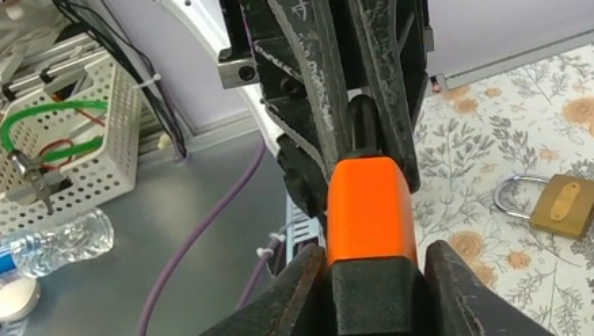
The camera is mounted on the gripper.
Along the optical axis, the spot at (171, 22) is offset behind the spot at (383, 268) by 68.3 cm.
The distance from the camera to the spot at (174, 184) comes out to 83.0 cm.
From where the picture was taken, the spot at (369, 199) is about 12.4 cm away.
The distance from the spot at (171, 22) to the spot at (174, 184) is 21.5 cm.
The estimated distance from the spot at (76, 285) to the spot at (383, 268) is 71.4 cm.
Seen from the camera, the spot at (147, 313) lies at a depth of 66.1 cm.
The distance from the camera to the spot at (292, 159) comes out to 52.5 cm.
